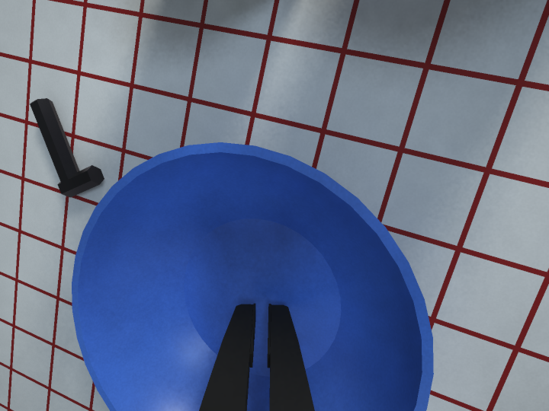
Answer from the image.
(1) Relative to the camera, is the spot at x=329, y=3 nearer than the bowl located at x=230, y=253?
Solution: yep
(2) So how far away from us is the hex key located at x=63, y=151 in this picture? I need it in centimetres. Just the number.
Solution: 16.8
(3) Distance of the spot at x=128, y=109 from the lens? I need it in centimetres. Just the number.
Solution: 16.1
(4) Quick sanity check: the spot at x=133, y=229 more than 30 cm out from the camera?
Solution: nope
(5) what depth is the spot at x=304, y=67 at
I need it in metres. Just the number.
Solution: 0.135
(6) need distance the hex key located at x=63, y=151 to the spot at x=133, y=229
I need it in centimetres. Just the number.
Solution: 5.8
